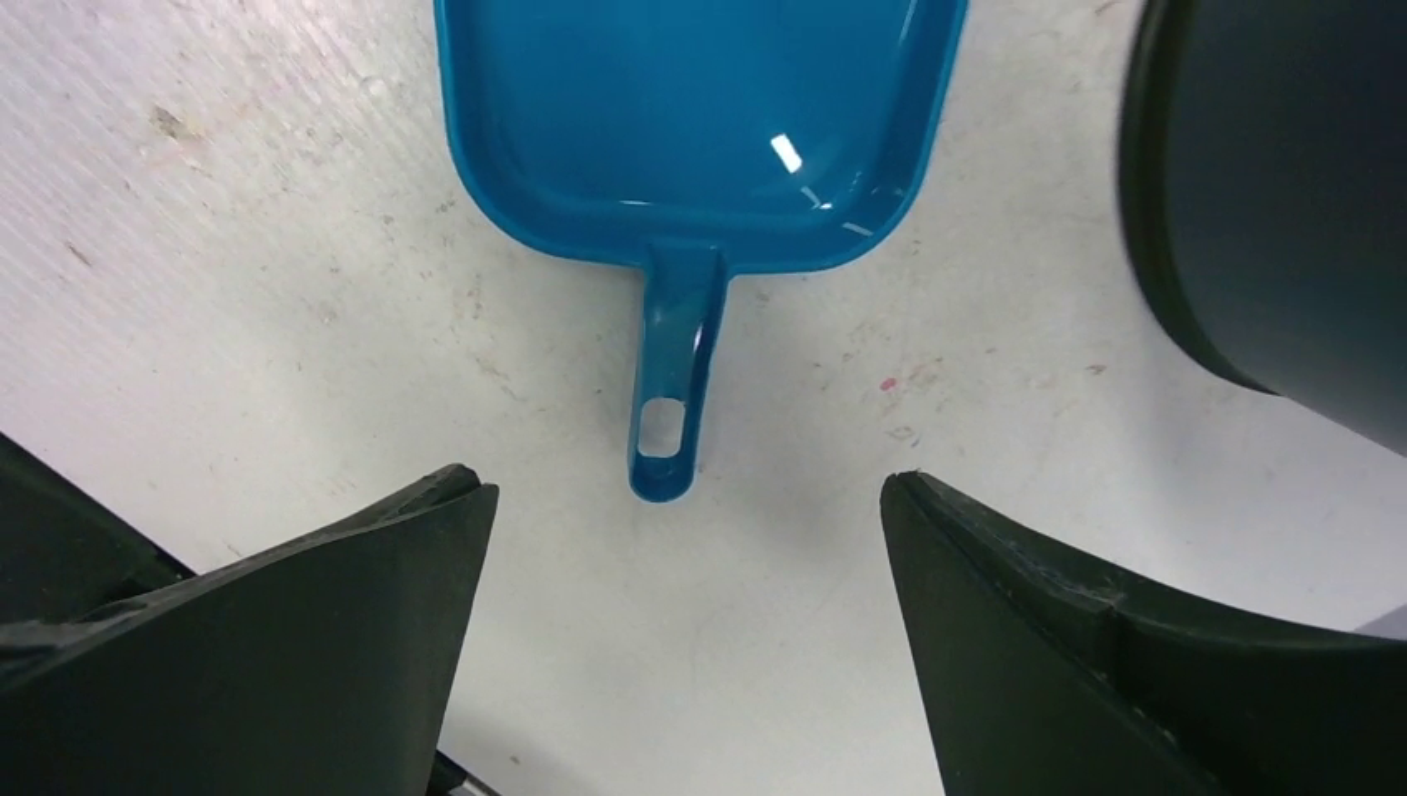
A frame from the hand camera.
Q1. How far is the blue plastic dustpan at [691, 136] from where the picture was taken? A rough figure will do.
A1. Around 7 inches

Q2. How far off is the dustpan handle at [686, 274] from whoever took this picture? A rough figure will do.
A2. Around 7 inches

